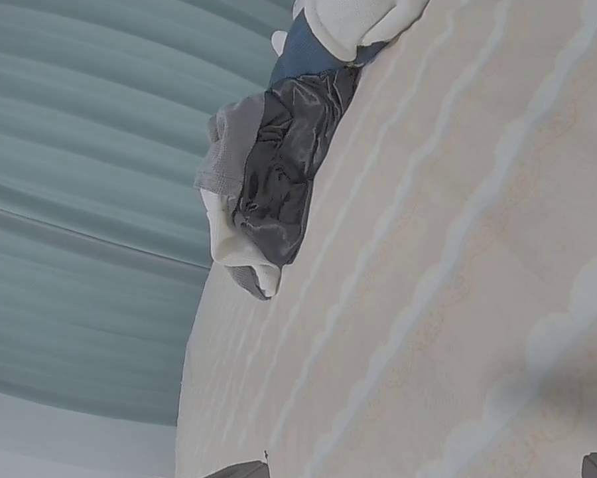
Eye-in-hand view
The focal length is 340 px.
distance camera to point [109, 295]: 203.4 cm
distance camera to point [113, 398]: 244.8 cm
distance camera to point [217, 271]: 122.7 cm
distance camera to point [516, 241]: 12.1 cm
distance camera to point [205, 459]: 65.9 cm
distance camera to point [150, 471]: 233.8 cm
